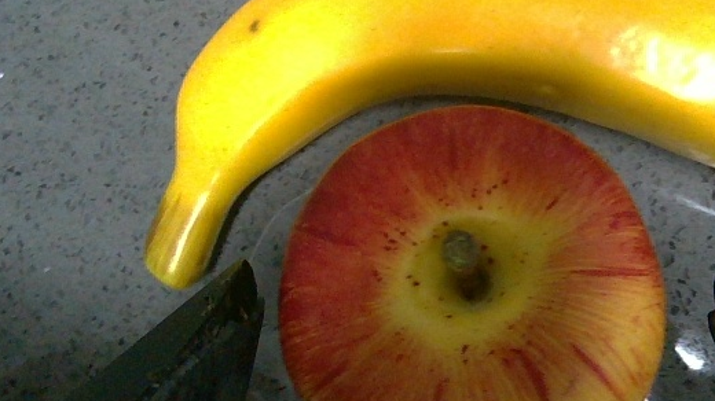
Where is the banana @ 663,55 vertically relative to where my hand is pointing, in the wrist camera image? [centimetres] Format: JSON Positive means down.
Answer: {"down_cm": -2.9}
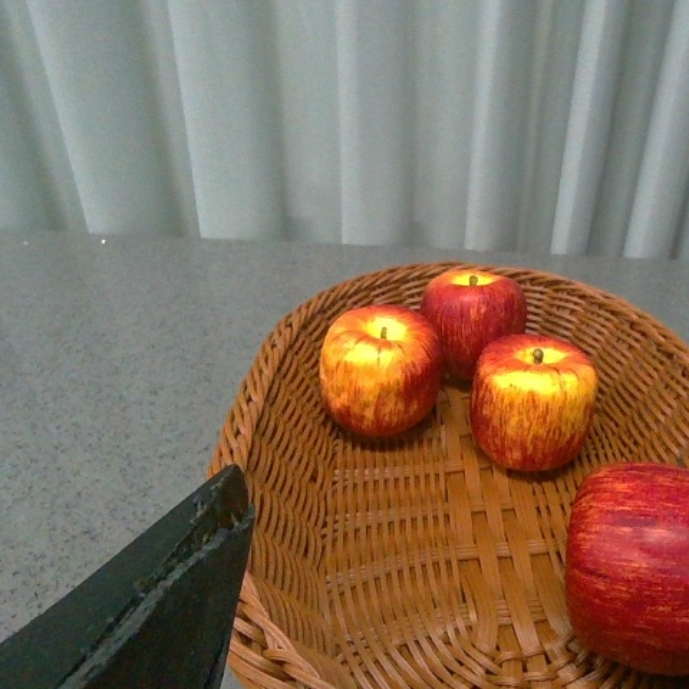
Where is the basket @ 405,567 vertically relative to where my hand is pointing, in the wrist camera image? [centimetres] Format: JSON Count down as positive.
Answer: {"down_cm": 13.8}
